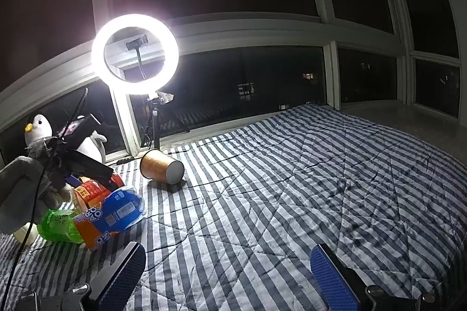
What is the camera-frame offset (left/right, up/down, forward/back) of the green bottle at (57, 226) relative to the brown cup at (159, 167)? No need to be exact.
Left 17 centimeters, down 11 centimeters, back 14 centimeters
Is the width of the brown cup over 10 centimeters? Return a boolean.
False
